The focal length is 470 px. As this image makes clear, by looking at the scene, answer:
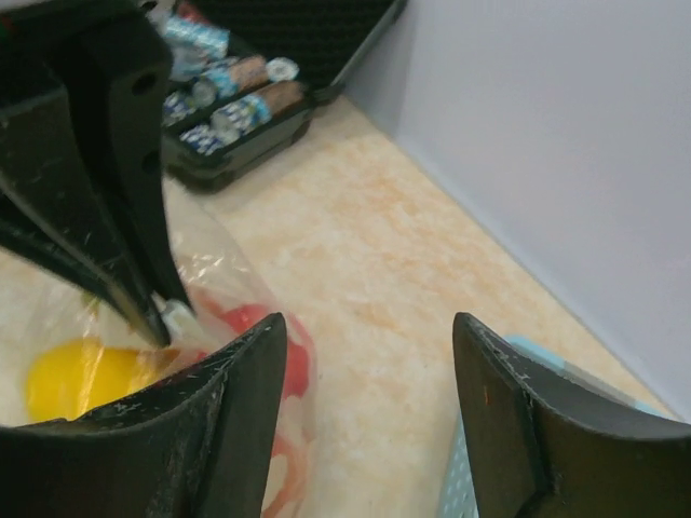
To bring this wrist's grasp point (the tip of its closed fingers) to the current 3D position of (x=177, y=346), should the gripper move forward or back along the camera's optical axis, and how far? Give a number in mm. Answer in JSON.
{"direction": "forward", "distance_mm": 50}

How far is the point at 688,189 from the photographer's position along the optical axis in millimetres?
476

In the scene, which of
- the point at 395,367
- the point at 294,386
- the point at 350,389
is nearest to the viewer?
the point at 294,386

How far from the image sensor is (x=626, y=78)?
0.482 meters

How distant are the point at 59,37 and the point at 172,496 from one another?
10.6 centimetres

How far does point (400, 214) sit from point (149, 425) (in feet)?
1.813

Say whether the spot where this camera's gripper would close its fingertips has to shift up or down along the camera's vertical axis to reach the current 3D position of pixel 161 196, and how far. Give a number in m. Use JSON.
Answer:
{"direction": "up", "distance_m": 0.043}

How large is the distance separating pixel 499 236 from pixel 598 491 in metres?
0.635

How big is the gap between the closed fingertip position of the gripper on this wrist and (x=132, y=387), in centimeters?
16.4

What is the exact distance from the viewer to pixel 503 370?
0.310 ft

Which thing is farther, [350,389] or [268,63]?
[268,63]

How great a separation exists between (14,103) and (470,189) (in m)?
0.631

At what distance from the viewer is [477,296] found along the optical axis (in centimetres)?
55.7

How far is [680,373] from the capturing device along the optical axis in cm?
54.8

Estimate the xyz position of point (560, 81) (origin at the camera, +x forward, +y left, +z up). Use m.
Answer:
(0.533, -0.256, 0.211)

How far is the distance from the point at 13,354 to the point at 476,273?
469mm

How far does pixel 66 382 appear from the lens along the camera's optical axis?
258mm

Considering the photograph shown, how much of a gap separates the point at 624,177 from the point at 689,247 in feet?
0.349

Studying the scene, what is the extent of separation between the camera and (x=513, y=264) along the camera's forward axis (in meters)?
0.621

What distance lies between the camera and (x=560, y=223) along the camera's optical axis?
0.595 meters

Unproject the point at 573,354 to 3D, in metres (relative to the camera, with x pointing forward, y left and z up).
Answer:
(0.549, -0.280, -0.117)

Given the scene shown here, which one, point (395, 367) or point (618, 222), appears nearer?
point (395, 367)

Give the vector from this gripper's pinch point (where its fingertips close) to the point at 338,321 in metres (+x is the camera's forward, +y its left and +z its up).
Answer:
(0.317, 0.014, -0.040)

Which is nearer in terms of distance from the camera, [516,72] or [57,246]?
[57,246]

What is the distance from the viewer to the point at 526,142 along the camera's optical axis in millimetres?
591

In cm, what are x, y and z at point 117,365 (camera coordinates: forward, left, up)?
(25.7, 12.1, -5.7)

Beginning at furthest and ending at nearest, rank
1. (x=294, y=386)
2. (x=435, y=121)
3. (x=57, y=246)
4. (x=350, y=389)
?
(x=435, y=121) > (x=350, y=389) > (x=294, y=386) > (x=57, y=246)
